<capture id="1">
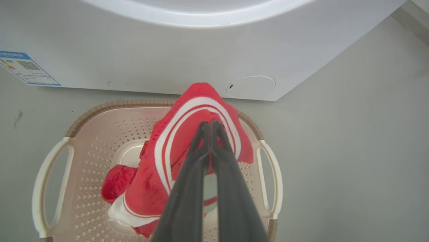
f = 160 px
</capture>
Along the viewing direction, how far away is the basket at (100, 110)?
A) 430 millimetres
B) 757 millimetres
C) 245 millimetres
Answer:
C) 245 millimetres
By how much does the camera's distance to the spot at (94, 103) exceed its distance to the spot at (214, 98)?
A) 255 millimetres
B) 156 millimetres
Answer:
A) 255 millimetres
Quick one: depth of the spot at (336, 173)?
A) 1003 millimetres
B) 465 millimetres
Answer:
B) 465 millimetres
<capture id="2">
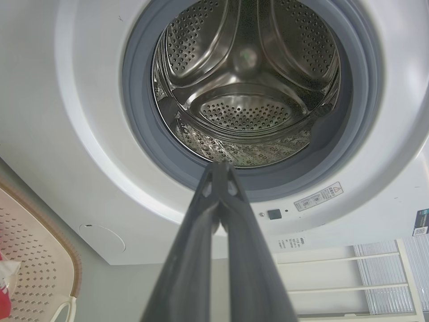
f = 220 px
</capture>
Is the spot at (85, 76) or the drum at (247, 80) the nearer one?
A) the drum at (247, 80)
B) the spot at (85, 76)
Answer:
B) the spot at (85, 76)
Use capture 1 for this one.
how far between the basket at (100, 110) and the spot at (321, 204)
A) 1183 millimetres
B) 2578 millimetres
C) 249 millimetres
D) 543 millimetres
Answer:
D) 543 millimetres
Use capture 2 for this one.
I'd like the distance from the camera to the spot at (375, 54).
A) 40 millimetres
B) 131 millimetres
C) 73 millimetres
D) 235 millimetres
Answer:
D) 235 millimetres
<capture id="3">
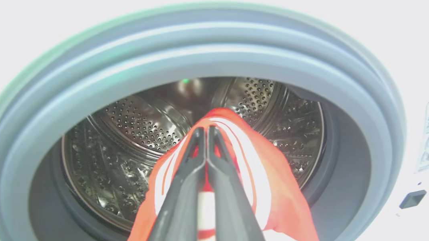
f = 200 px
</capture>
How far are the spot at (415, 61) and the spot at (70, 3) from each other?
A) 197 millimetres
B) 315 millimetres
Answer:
A) 197 millimetres
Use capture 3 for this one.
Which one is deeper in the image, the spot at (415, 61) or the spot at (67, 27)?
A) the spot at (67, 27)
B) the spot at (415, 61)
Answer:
B) the spot at (415, 61)
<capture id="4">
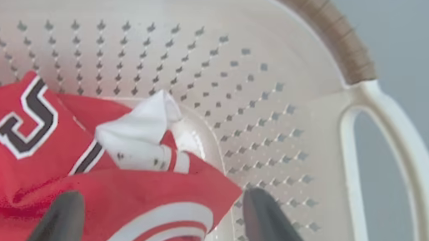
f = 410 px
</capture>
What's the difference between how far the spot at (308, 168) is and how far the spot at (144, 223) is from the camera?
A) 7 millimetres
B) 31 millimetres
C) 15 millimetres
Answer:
B) 31 millimetres
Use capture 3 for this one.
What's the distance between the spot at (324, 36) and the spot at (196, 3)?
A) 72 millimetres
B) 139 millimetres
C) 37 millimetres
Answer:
A) 72 millimetres
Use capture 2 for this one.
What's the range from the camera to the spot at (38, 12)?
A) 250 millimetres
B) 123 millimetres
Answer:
A) 250 millimetres
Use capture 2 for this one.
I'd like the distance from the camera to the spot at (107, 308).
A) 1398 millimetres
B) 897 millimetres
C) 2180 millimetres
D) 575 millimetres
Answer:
D) 575 millimetres
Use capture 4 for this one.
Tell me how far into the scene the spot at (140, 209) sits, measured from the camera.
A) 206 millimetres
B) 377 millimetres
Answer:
A) 206 millimetres
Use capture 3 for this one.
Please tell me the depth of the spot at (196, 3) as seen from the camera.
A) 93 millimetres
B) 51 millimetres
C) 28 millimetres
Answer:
A) 93 millimetres
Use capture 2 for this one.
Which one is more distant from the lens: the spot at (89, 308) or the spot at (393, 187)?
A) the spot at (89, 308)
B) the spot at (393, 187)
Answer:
A) the spot at (89, 308)
